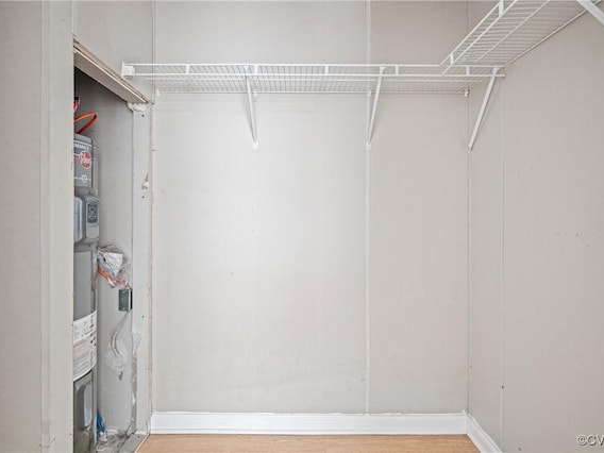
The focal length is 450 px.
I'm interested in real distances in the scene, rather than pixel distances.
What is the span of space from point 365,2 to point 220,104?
0.94 metres

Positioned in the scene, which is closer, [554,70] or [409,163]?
[554,70]

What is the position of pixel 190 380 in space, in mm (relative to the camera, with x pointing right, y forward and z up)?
(-592, 2404, -819)

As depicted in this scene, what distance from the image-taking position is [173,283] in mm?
2410

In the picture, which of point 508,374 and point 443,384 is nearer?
point 508,374

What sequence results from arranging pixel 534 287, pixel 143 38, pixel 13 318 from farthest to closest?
pixel 143 38 → pixel 534 287 → pixel 13 318

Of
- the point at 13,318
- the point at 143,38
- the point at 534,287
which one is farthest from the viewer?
the point at 143,38

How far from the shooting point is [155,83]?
2373 millimetres

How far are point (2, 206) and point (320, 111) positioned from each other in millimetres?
1533

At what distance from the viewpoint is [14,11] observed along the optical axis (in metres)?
1.40

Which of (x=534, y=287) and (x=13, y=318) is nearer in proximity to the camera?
(x=13, y=318)

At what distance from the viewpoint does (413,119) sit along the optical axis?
2.40 meters

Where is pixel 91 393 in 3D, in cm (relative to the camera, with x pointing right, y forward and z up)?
(-97, 208, -77)

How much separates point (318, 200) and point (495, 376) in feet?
3.96

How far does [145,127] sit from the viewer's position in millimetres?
2357

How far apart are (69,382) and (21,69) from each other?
1.04m

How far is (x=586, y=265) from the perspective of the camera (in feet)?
4.83

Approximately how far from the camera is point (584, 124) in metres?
1.49

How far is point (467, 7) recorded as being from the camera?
2.36 meters

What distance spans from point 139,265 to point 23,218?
96cm

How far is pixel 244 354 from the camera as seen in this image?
95.0 inches

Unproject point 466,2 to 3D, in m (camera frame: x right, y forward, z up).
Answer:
(0.86, 2.36, 1.17)

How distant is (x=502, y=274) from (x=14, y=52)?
2.05m
